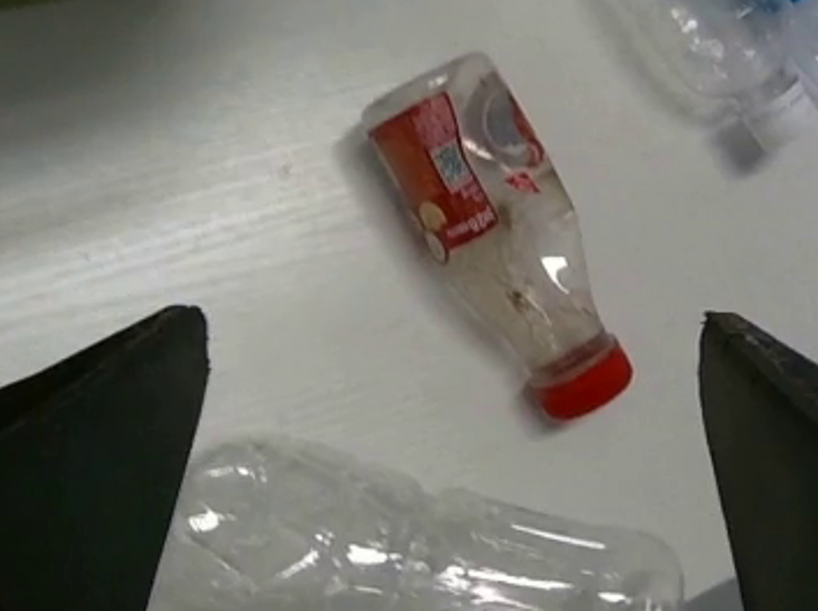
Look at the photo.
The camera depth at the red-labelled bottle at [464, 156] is 13.5in.
